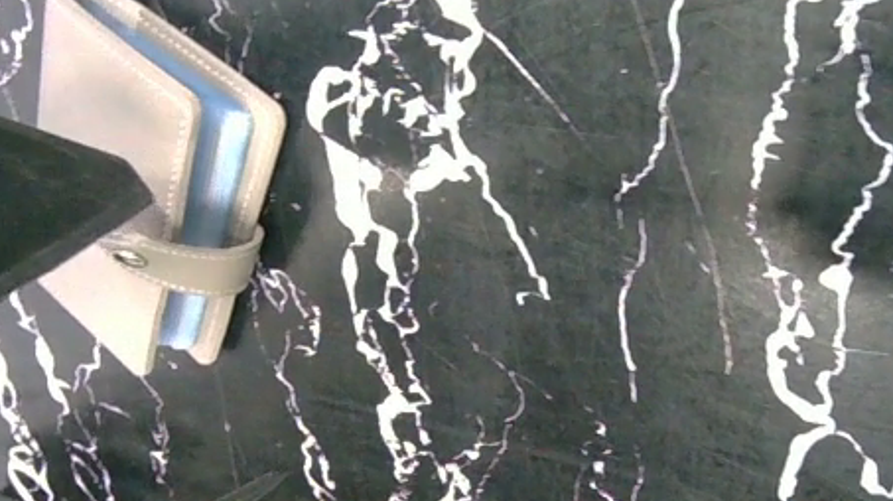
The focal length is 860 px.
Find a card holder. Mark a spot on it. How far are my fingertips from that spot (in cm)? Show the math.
Where the fingertips would meet: pixel (538, 487), depth ~ 14.9 cm
Card holder: pixel (144, 97), depth ~ 23.5 cm
Ahead = object depth - fingertip depth = 23.5 - 14.9 = 8.6 cm
Right of the fingertips ~ -11.0 cm
Down from the fingertips ~ -9.6 cm
Distance = sqrt(ahead**2 + right**2 + down**2) = sqrt(8.6**2 + (-11.0)**2 + (-9.6)**2) = 16.9 cm
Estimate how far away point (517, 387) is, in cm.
26.5
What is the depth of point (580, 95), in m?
0.22
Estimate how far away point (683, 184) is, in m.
0.22
